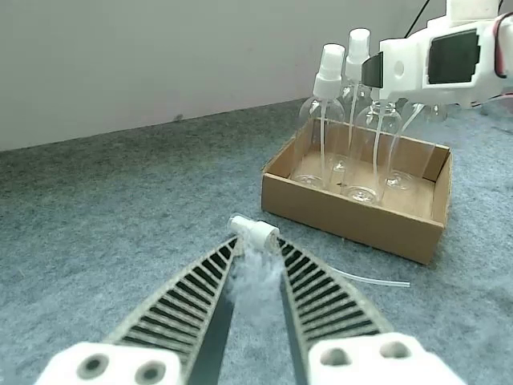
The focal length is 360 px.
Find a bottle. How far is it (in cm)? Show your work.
Pixel: (321, 114)
Opposite edges: (300, 111), (343, 119)
Apparent span = √((343 - 300)² + (119 - 111)²) = 44 px
Actual span ≈ 4.1 cm
Distance = focal length · actual span / apparent span = 360 · 4.1 / 44 = 33.5 cm
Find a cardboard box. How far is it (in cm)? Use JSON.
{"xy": [405, 226], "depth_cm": 28.6}
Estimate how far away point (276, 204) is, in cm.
33.0
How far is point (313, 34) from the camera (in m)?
0.538
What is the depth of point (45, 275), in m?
0.262
